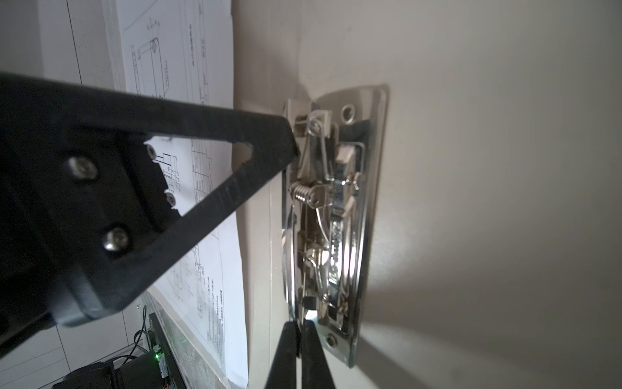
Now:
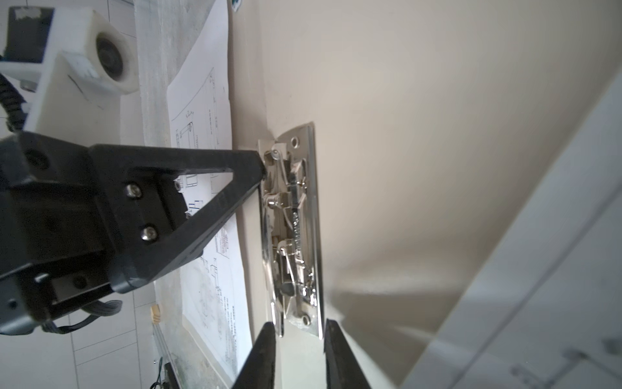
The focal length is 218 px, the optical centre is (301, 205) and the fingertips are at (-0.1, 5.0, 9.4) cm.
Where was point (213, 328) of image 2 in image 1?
[190, 304]
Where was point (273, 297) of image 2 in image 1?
[292, 308]
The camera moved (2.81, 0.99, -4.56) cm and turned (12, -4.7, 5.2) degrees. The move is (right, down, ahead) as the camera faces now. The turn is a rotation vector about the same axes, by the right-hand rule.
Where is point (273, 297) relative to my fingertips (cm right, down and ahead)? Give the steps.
In image 1: (292, 308)
Lens distortion: small
With the camera's turn undone = (292, 308) rotated by (-12, 4.7, -5.2) degrees = (323, 371)
Parallax in y = 371 - 297 = 74 px
Pixels from centre = 371 - 205 = 166 px
Depth = (focal length * move down - pixels from centre * move ahead) / parallax = (218 * 0.99 - 166 * (-4.56)) / 74 = (215.82 - (-756.96)) / 74 = 972.78 / 74 = 13.1 cm
Right of the camera: about -1.7 cm
Down from the camera: about 5.2 cm
Offset = (right, down, depth) - fingertips = (-1.7, 5.2, 13.1) - (-0.1, 5.0, 9.4) = (-1.6, 0.2, 3.7) cm
Is that point where the fingertips would close? no
